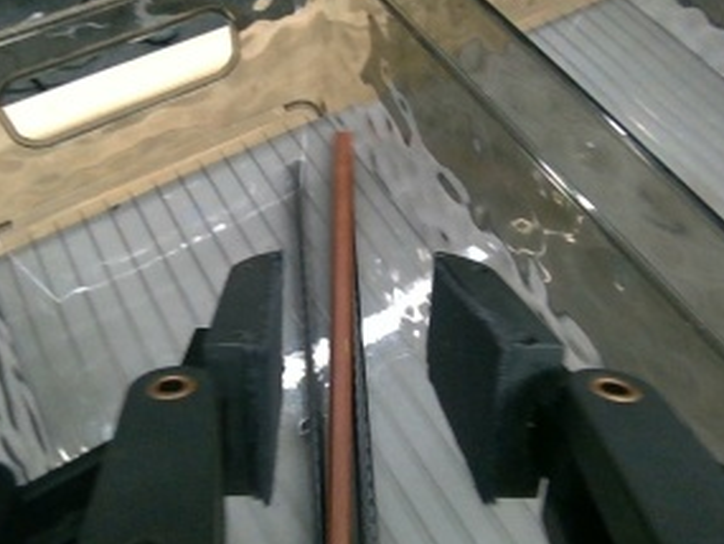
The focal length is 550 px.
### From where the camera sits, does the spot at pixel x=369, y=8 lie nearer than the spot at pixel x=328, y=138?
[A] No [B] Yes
B

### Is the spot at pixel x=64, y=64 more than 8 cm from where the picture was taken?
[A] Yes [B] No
A

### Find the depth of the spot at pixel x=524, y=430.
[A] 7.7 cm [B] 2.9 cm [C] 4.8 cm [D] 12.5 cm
A

